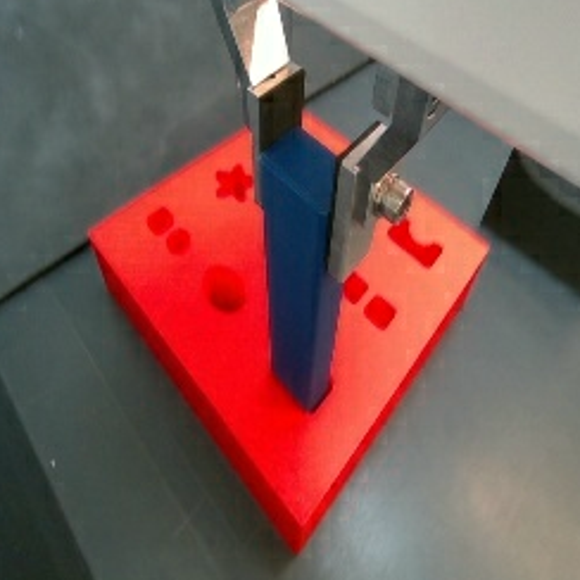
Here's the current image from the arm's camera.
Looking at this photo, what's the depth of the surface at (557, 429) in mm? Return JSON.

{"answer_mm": 279}

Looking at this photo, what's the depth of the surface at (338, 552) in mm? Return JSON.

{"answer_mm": 230}

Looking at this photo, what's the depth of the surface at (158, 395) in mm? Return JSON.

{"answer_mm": 276}

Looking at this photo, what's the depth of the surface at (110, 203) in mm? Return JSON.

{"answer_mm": 356}

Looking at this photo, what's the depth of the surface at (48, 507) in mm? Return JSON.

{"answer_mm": 228}

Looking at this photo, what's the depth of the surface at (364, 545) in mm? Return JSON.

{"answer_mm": 232}

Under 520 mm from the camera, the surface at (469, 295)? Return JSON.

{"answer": true}

